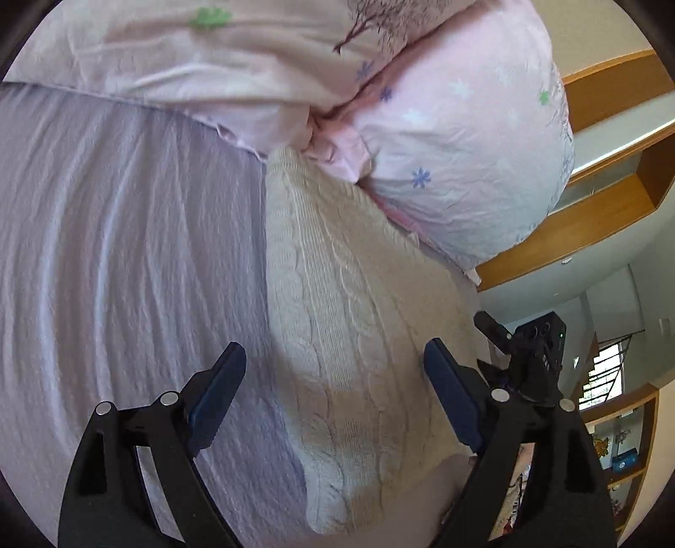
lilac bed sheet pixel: 118,261
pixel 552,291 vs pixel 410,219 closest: Pixel 410,219.
